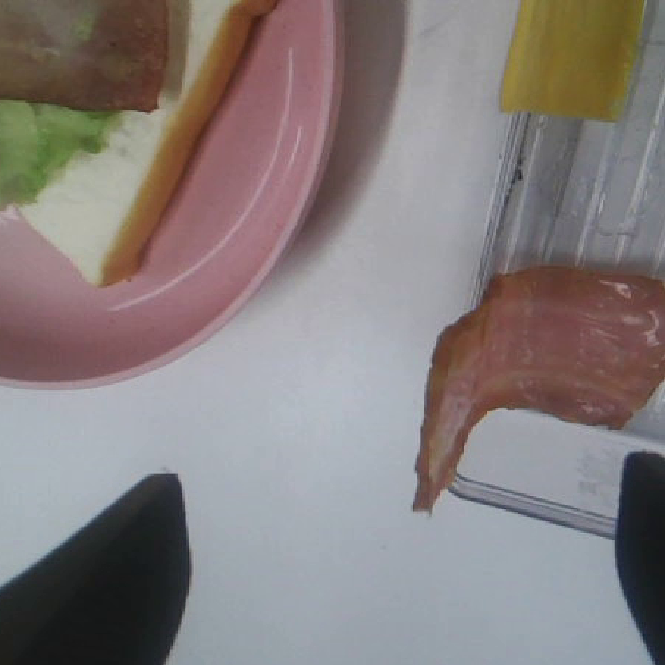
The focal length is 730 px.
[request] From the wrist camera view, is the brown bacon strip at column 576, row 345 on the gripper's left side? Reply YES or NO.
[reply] NO
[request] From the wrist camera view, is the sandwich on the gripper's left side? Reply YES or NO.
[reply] YES
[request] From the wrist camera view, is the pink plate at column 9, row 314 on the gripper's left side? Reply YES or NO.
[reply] YES
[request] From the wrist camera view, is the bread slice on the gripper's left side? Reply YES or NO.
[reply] YES
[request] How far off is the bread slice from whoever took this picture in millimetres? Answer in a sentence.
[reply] Looking through the camera, the bread slice is about 222 mm away.
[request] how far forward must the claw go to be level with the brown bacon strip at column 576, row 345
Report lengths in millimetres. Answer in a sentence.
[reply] Measured along the approach axis, the fingertips are short of the brown bacon strip at column 576, row 345 by 99 mm.
